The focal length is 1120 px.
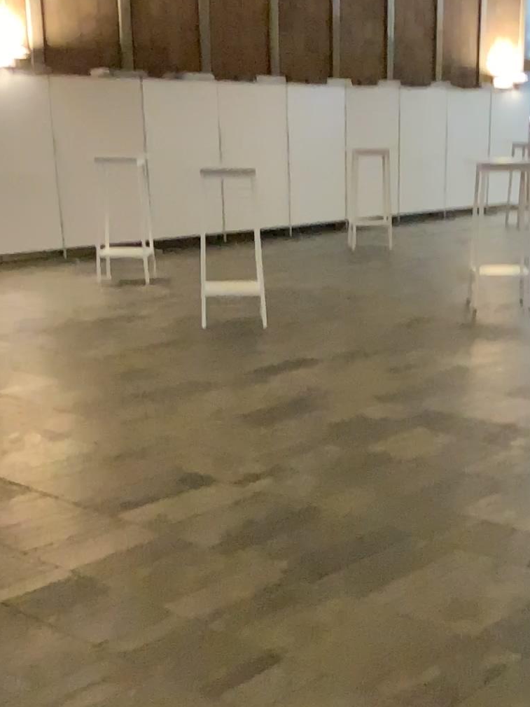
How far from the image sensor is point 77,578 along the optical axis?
12.4 feet

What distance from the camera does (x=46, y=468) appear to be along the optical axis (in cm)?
497

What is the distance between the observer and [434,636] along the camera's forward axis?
330 cm

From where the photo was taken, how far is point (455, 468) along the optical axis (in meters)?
4.86

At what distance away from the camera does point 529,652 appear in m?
3.19

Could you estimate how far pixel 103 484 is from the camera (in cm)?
476

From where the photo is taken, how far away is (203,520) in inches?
170

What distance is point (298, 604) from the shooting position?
3533 mm
